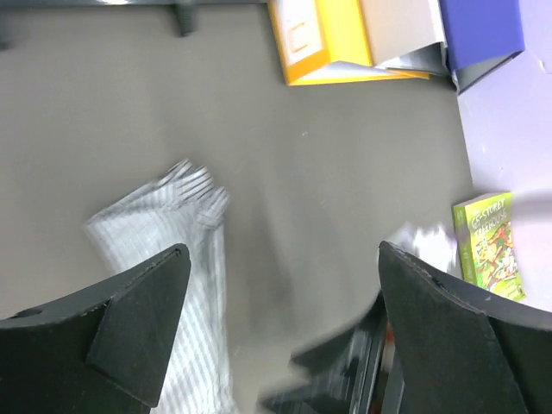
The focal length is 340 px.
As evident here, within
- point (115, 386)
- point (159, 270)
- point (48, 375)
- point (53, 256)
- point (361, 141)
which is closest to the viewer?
point (48, 375)

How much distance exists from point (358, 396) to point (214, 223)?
195 mm

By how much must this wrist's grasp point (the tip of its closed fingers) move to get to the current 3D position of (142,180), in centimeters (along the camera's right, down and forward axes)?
(-12.4, -4.3, 15.1)

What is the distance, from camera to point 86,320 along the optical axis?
7.3cm

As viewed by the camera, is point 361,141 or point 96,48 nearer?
point 96,48

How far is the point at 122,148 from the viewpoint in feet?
0.96

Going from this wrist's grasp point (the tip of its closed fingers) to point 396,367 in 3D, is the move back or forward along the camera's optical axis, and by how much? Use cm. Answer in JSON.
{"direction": "forward", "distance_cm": 7.5}

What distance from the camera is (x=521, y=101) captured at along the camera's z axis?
55.8cm

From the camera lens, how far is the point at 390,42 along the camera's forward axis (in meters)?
0.37

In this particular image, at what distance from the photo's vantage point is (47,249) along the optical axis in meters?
0.26

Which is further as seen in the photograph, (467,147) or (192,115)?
(467,147)

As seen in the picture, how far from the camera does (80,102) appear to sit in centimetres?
27.7

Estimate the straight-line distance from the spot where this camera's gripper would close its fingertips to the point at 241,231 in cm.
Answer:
20.5

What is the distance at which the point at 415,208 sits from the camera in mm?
502

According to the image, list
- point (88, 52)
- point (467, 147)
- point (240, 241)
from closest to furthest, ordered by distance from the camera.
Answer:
point (88, 52)
point (240, 241)
point (467, 147)

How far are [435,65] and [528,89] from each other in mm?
189

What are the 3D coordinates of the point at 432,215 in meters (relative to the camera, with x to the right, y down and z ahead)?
(0.238, 0.012, 0.524)

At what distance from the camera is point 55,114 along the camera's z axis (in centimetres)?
26.7

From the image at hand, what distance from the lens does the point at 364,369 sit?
0.735 ft

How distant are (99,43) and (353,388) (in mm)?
340

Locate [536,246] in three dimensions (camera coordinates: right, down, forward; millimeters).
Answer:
(458, 69, 597)

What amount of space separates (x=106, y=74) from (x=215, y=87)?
10.0 centimetres

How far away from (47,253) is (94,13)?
205 millimetres

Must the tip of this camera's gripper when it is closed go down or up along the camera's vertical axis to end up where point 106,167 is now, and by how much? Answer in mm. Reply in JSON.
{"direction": "up", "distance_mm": 53}

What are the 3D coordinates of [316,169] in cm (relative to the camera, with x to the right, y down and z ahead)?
(4.3, -4.6, 40.6)
